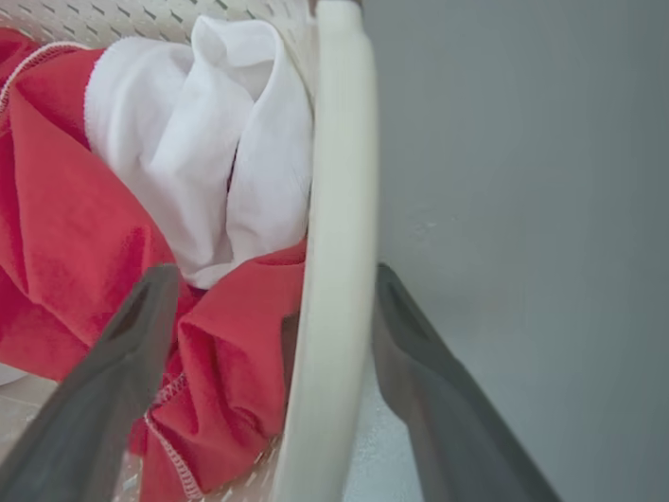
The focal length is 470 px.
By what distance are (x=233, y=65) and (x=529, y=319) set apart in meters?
0.161

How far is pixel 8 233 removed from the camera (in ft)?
0.508

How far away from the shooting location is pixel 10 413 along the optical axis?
0.193 meters

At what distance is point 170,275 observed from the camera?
99 millimetres

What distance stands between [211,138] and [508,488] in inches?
5.26

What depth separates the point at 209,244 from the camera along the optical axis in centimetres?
17.2

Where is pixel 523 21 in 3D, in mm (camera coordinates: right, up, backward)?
(82, 100, -210)

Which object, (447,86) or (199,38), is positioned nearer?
(199,38)

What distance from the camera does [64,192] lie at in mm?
148

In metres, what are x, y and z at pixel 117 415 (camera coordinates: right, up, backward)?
(-0.036, -0.027, -0.072)

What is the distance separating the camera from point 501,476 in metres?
0.063

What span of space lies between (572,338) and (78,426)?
0.203 m

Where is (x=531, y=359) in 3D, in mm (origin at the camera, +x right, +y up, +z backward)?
(86, -48, -209)

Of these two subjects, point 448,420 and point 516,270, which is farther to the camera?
point 516,270

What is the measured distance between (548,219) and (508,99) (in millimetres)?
56

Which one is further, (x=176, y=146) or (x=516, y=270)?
(x=516, y=270)

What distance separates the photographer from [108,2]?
0.530 feet

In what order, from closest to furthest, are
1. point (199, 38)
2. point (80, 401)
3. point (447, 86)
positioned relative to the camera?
point (80, 401), point (199, 38), point (447, 86)

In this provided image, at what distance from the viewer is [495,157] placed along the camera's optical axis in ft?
0.704

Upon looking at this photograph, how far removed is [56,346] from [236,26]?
0.455 feet

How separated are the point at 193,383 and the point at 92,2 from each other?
142 mm

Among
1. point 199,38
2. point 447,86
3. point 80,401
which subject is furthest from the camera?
point 447,86

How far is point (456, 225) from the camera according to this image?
8.33 inches
